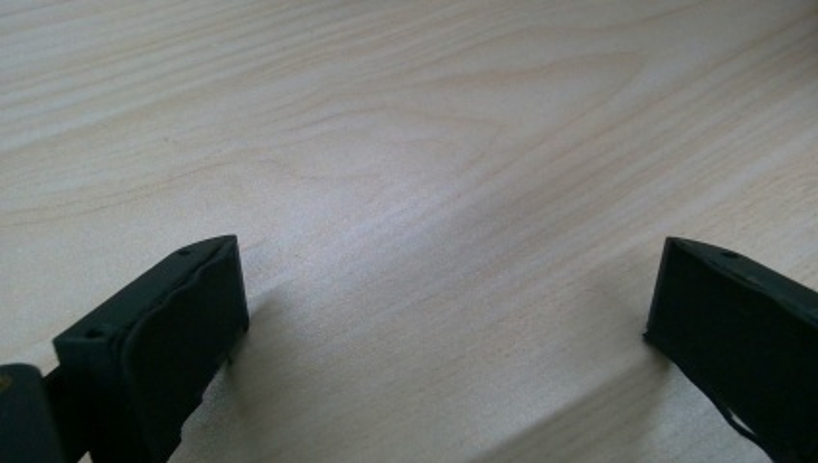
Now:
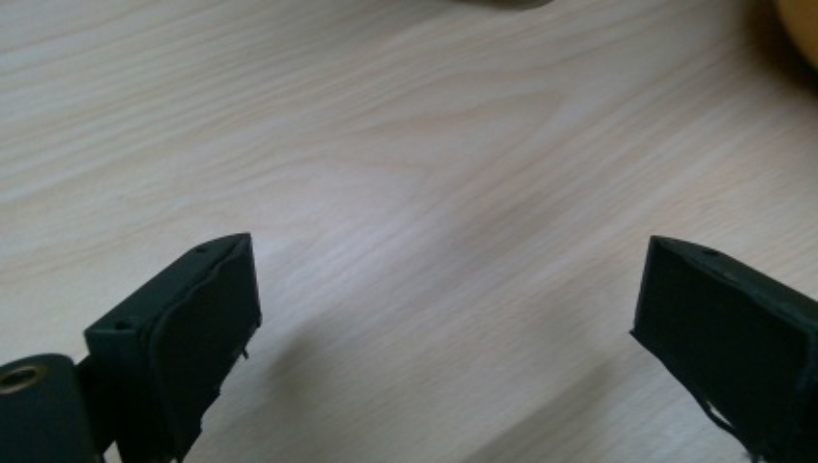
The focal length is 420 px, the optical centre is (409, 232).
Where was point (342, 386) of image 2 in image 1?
[405, 352]
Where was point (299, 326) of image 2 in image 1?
[359, 285]
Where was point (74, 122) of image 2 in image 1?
[117, 58]
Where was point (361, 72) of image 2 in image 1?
[425, 21]
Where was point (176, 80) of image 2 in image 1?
[225, 19]
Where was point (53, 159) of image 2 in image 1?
[95, 95]
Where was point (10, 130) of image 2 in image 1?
[52, 63]
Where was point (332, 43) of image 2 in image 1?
out of view
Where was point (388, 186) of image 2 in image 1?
[455, 142]
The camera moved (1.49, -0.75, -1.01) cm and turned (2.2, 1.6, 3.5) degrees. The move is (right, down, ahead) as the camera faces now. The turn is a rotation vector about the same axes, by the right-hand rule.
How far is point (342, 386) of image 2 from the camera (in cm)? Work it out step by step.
Same point in image 1: (405, 352)
Lens distortion: small
With the camera's turn undone = (405, 352) rotated by (-2.2, -1.6, -3.5) degrees = (401, 370)
Shift in x = 401 - 342 = 59 px
Pixels from centre = 401 - 409 = -8 px
Depth = (focal length × move right - pixels from centre × move ahead) / shift = (420 × 1.49 - (-8) × (-1.01)) / 59 = (625.8 - 8.08) / 59 = 617.72 / 59 = 10.5 cm
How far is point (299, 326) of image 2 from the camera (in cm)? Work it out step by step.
Same point in image 1: (359, 285)
Lens distortion: small
With the camera's turn undone = (359, 285) rotated by (-2.2, -1.6, -3.5) degrees = (351, 305)
Shift in x = 351 - 299 = 52 px
Pixels from centre = 351 - 409 = -58 px
Depth = (focal length × move right - pixels from centre × move ahead) / shift = (420 × 1.49 - (-58) × (-1.01)) / 52 = (625.8 - 58.58) / 52 = 567.22 / 52 = 10.9 cm
